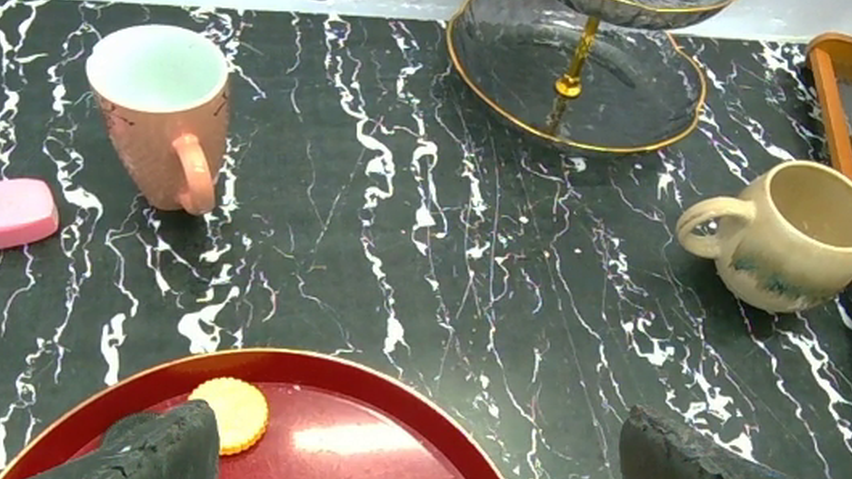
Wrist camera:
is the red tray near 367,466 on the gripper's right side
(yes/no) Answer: no
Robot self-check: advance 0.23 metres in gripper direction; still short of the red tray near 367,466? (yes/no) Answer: no
